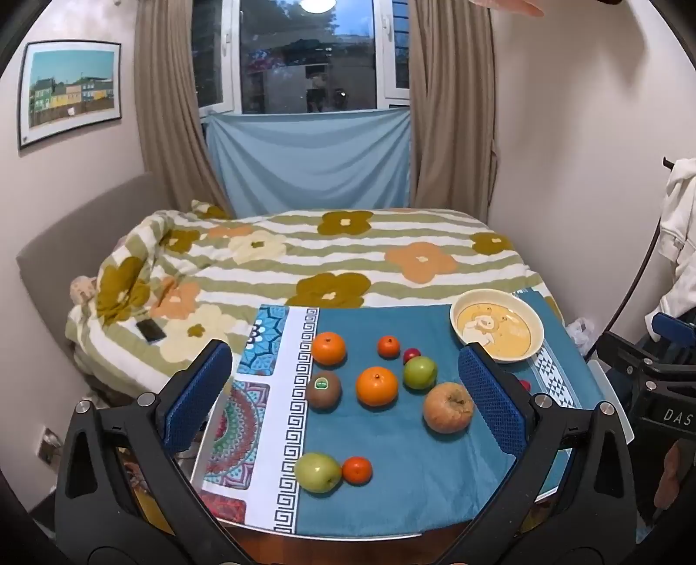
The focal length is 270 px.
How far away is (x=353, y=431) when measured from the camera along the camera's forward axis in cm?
32.1

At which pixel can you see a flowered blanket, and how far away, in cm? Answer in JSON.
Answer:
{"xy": [305, 261], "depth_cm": 107.5}

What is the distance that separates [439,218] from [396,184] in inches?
19.55

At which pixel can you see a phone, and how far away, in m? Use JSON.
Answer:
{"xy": [151, 330], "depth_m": 0.709}

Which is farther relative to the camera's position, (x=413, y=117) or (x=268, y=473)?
(x=413, y=117)

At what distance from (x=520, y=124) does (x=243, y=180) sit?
5.574 feet

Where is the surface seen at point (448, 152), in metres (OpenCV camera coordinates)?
(0.604, -0.675, 1.412)

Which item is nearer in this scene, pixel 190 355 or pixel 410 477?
pixel 410 477

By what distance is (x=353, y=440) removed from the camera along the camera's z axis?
309mm

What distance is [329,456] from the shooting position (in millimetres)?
260

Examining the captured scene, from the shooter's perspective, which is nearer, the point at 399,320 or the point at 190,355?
the point at 399,320

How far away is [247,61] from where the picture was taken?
4.026ft

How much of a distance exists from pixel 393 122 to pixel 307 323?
144.4cm

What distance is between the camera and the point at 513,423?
62mm

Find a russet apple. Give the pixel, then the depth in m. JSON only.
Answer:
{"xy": [448, 407], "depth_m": 0.285}

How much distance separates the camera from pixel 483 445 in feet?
0.90

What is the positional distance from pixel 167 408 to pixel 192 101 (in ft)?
5.79

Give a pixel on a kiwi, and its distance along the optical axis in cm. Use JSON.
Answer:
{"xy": [323, 389], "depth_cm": 34.5}

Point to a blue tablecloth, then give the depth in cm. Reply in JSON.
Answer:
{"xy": [405, 478], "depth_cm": 25.2}

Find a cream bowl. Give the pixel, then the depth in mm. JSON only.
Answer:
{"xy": [497, 325], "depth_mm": 470}

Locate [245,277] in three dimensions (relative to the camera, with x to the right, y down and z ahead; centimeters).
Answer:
(-39.3, 4.3, 98.9)

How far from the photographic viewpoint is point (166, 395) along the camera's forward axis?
0.07m

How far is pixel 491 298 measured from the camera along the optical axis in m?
0.52
